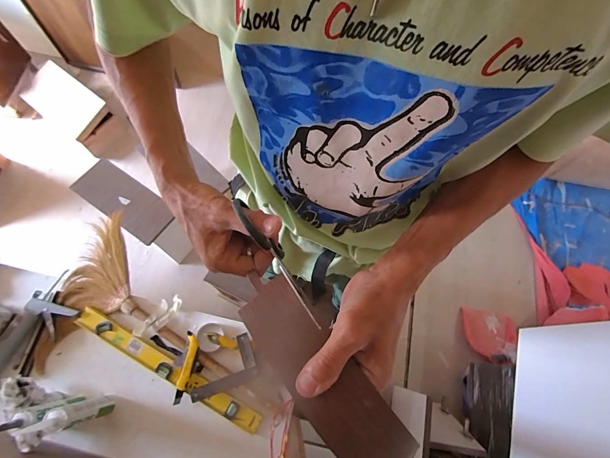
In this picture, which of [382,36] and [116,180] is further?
[116,180]

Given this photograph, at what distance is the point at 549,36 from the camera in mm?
158

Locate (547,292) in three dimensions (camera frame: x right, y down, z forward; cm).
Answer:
(141.9, 37.0, 187.1)

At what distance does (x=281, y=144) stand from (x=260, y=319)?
0.16 m

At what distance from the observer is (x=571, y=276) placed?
188.9 cm

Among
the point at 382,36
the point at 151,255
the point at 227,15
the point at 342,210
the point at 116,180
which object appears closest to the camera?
the point at 382,36

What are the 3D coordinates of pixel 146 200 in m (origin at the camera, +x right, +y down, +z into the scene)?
(-0.719, -0.129, 1.452)

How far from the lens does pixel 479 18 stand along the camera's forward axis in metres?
0.15

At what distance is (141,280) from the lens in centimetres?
173.9

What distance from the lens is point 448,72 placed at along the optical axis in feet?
0.59

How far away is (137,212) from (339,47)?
1.45 m

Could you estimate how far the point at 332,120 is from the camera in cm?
24.2

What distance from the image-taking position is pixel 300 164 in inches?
11.87

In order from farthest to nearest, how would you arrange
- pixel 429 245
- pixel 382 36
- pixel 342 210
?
pixel 342 210 → pixel 429 245 → pixel 382 36

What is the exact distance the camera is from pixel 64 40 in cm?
207.5

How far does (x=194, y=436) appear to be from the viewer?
2.910 feet

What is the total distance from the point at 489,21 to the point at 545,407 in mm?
857

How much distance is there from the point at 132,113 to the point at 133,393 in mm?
883

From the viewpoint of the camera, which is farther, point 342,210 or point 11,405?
point 11,405

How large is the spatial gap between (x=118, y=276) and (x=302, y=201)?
887mm

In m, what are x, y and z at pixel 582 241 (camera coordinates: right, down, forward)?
(1.735, 0.080, 2.004)

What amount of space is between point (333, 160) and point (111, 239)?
3.254 ft
